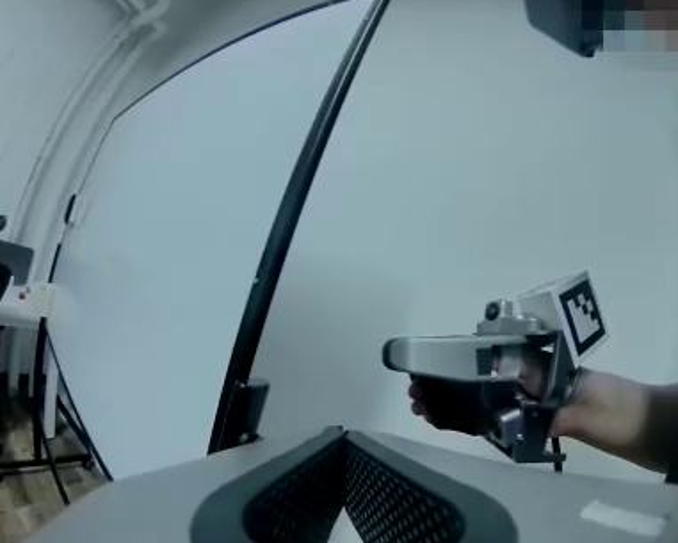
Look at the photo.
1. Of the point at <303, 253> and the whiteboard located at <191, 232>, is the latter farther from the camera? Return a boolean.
true
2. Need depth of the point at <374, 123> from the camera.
0.910 m
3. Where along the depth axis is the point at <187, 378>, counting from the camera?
0.887 m
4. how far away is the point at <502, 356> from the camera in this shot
0.176 m
